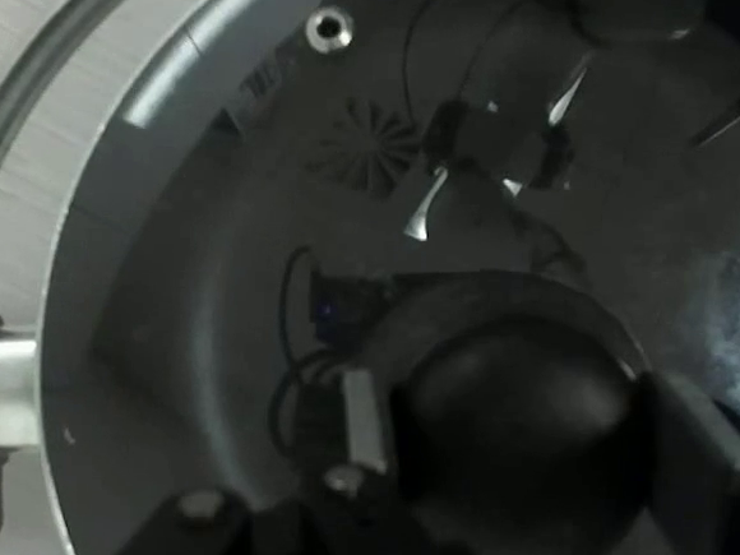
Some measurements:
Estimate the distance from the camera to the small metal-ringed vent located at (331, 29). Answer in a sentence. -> The distance from the camera to the small metal-ringed vent located at (331, 29) is 21.1cm.
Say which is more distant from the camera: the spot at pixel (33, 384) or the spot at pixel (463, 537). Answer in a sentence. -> Depth comparison of the spot at pixel (33, 384) and the spot at pixel (463, 537): the farther is the spot at pixel (33, 384).
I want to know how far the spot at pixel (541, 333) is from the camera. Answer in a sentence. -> The camera sees the spot at pixel (541, 333) at a depth of 16.5cm.
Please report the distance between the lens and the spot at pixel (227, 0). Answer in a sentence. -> In this image, the depth of the spot at pixel (227, 0) is roughly 21.0cm.
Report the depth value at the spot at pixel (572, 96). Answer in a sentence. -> From where the picture was taken, the spot at pixel (572, 96) is about 21.1cm away.
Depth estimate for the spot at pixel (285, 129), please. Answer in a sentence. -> The camera sees the spot at pixel (285, 129) at a depth of 21.1cm.
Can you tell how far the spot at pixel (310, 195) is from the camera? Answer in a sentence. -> The distance between the lens and the spot at pixel (310, 195) is 21.2cm.
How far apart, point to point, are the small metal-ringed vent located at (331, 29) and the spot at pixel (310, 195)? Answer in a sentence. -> The 3D distance between the small metal-ringed vent located at (331, 29) and the spot at pixel (310, 195) comes to 3.7cm.
